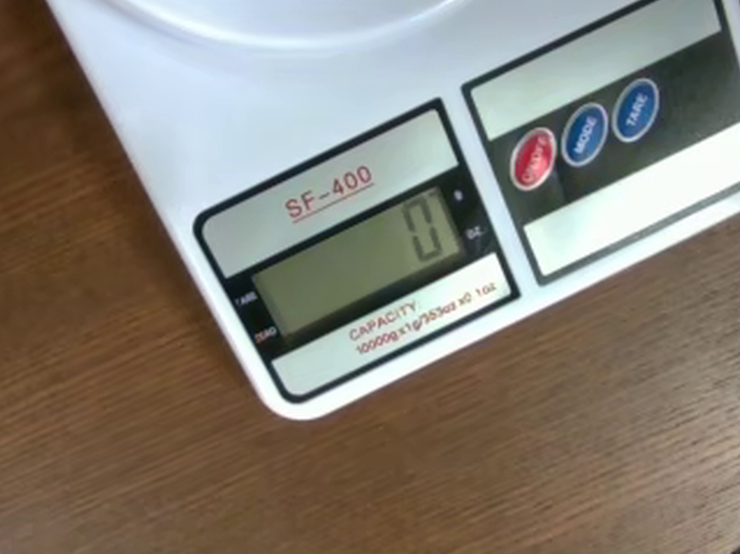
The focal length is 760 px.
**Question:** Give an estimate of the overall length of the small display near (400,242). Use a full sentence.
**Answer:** The span of the small display near (400,242) along its longest direction is 5.0cm.

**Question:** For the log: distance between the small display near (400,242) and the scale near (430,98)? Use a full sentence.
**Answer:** As the crow flies, the small display near (400,242) to the scale near (430,98) is 3.6cm.

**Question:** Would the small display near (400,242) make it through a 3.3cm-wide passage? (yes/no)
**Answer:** yes

